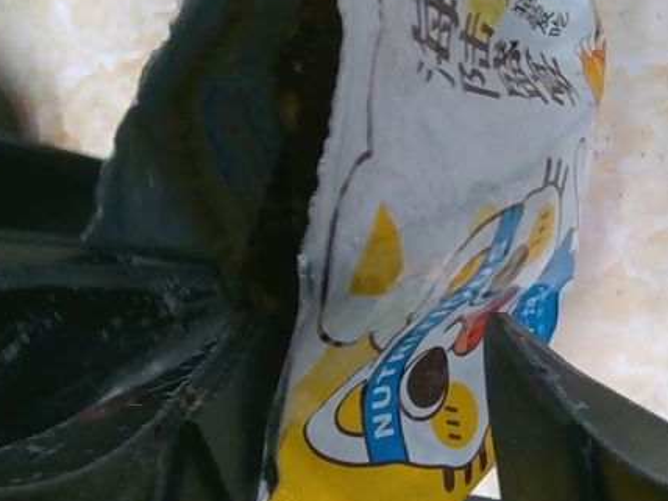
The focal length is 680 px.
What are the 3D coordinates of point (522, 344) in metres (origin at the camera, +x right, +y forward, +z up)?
(0.033, 0.116, -0.016)

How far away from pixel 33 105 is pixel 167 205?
17.40 inches

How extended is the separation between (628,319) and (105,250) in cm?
32.9

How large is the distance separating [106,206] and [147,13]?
0.380 metres

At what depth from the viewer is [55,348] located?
126 millimetres

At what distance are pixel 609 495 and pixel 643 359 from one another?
36.0 centimetres

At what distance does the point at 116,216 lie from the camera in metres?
0.137

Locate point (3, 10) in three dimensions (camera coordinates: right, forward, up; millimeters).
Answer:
(-247, 521, 181)

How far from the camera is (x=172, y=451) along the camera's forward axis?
0.079 m

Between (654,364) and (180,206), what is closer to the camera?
(180,206)

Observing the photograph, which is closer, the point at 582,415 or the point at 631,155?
the point at 582,415

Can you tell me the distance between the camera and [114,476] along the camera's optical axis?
66 mm

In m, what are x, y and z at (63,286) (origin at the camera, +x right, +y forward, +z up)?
(-0.046, 0.120, -0.006)

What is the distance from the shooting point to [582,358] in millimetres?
394

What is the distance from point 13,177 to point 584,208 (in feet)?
1.025

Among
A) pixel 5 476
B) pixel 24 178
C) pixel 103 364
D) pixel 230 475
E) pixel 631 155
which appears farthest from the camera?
pixel 631 155

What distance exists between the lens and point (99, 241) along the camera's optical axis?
0.136m

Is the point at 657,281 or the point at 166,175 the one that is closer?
the point at 166,175

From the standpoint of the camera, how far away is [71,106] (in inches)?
20.11

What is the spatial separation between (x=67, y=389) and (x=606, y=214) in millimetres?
323

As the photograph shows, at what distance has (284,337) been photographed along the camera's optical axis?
5.74 inches

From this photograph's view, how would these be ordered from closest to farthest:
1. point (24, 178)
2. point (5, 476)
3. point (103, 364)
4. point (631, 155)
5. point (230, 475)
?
1. point (5, 476)
2. point (230, 475)
3. point (103, 364)
4. point (24, 178)
5. point (631, 155)

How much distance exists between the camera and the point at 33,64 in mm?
518
